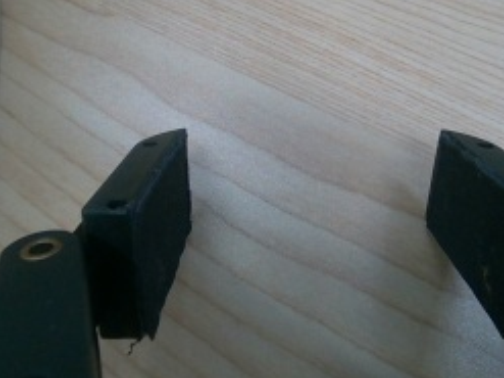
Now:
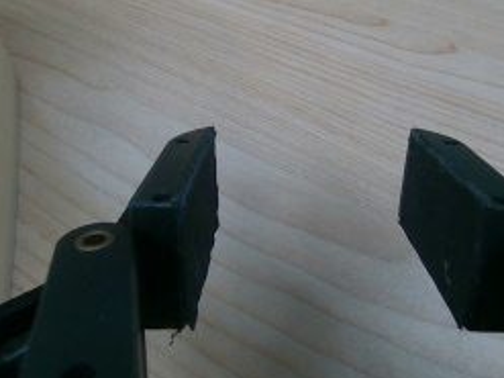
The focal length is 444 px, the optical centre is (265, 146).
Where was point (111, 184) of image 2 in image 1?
[110, 131]
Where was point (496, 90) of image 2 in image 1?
out of view
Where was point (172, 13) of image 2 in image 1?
out of view
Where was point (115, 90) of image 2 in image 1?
[120, 17]
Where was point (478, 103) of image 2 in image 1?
out of view
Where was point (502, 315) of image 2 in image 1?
on the gripper
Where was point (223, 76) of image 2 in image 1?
[256, 0]
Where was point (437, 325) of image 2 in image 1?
out of view
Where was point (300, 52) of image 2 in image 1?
out of view
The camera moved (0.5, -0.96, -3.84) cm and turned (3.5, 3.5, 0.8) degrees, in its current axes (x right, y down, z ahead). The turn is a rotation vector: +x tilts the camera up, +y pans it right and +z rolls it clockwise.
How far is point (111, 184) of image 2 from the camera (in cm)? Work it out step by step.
In image 1: (110, 131)
Lens distortion: small
Without the rotation = (110, 131) rotated by (-3.5, -3.5, -0.8) degrees = (79, 161)
Shift in x = 79 − 111 = -32 px
Pixels from centre = 79 − 265 = -186 px
Depth = (focal length × move right − pixels from centre × move ahead) ÷ shift = (444 × 0.5 − (-186) × (-3.84)) ÷ (-32) = (222 − 714.24) ÷ (-32) = -492.24 ÷ (-32) = 15.4 cm
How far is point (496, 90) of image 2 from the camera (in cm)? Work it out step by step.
In image 1: out of view, so can't triangulate
Depth by eye ≈ 18.6 cm
